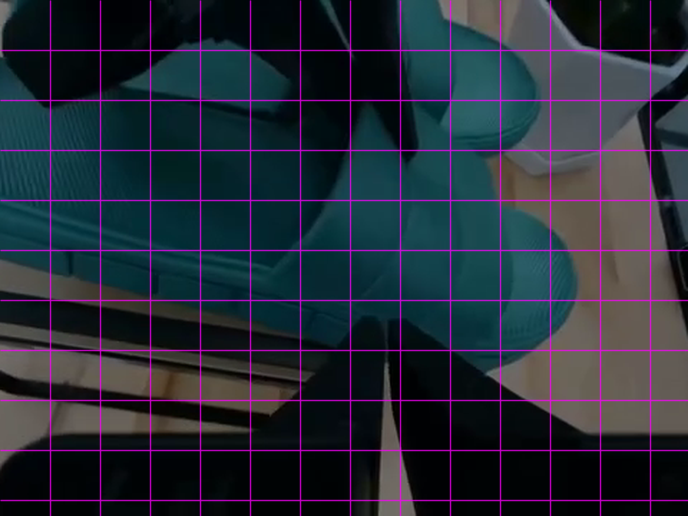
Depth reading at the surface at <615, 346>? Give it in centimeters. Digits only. 39.0
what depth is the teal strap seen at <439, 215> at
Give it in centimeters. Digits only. 16.5
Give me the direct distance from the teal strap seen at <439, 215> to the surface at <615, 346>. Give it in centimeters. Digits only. 31.2
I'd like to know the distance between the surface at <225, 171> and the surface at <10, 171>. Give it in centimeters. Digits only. 6.6
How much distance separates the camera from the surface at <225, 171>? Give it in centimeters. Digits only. 16.3
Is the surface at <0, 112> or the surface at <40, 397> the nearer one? surface at <0, 112>
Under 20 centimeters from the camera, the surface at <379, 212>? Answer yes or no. yes
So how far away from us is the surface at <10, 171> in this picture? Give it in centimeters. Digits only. 14.4
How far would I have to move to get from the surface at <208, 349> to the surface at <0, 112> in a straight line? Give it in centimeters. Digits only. 10.5
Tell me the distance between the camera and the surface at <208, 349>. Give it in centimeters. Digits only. 16.5
